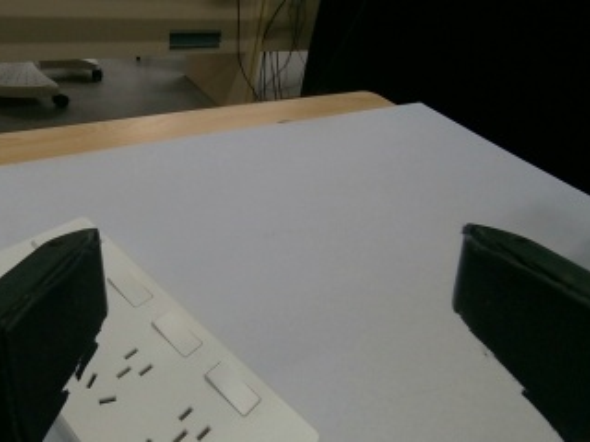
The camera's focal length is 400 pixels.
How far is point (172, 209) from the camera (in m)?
0.35
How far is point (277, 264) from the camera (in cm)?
31.9
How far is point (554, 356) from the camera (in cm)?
6.8
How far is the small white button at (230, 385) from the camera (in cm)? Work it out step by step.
Real size ≈ 2.9 cm
Edge pixels: (213, 368), (254, 408)
Size in pixels = √((254 - 213)² + (408 - 368)²) = 57 px
Depth = focal length · real size / size in pixels = 400 · 2.9 / 57 = 20.4 cm
